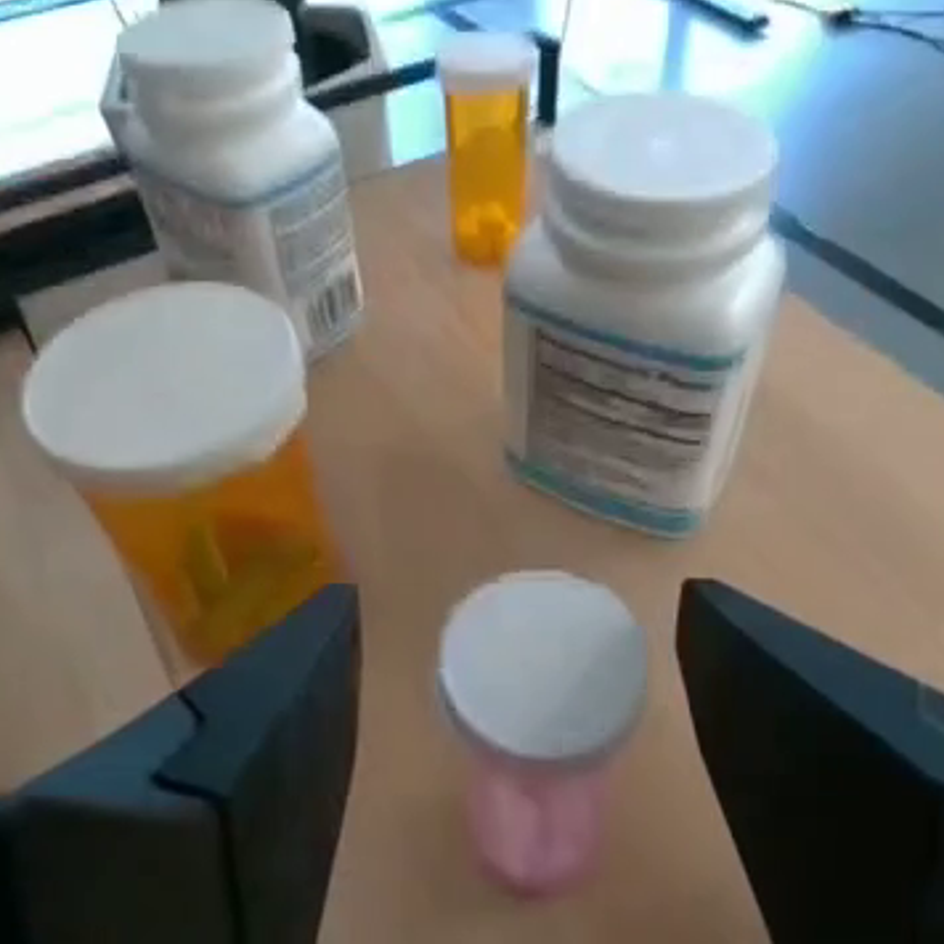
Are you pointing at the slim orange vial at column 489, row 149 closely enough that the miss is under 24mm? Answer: no
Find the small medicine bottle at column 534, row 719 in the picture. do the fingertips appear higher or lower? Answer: higher
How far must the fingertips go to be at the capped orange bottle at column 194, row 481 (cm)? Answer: 5.6
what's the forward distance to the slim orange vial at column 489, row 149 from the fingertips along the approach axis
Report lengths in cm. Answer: 15.9
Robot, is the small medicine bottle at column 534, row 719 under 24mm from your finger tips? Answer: yes
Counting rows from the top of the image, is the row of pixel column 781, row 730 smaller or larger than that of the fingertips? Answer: larger
